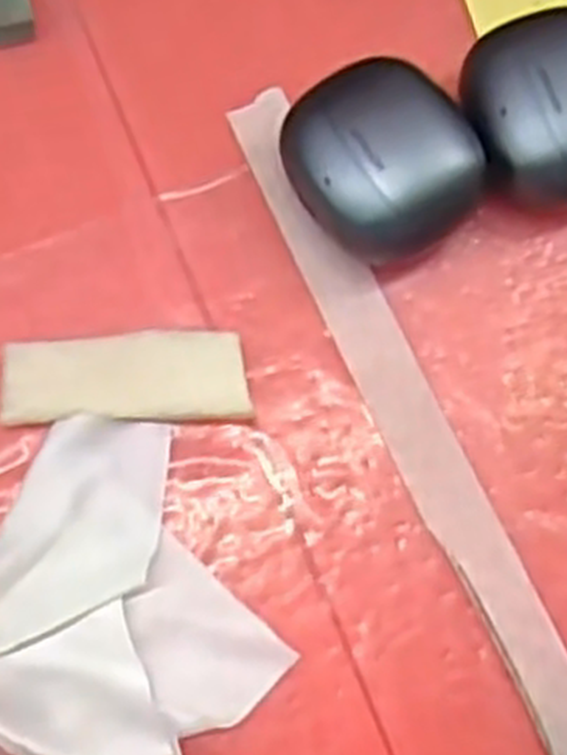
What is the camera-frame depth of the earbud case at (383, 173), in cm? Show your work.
Opposite edges: (322, 80), (438, 239)
True size across the line of sight ≈ 5.7 cm
Apparent size = √((438 − 322)² + (239 − 80)²) = 197 px
Focal length ≈ 1080 px
Distance = focal length × true size ÷ apparent size = 1080 × 5.7 ÷ 197 = 31.2 cm
